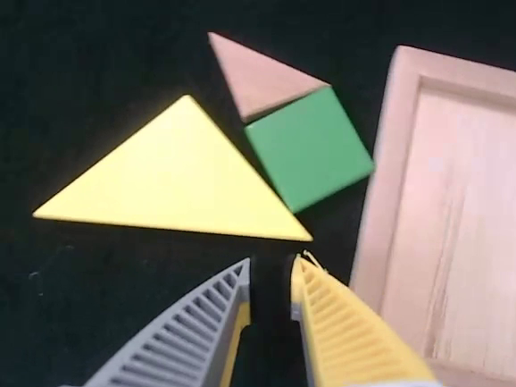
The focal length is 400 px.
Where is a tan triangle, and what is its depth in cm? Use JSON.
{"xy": [259, 77], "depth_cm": 16.3}
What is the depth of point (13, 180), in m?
0.16
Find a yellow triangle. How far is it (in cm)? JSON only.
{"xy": [170, 179], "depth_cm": 15.6}
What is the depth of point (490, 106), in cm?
16.7
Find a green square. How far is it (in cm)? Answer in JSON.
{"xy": [308, 148], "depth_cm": 15.4}
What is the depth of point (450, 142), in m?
0.16
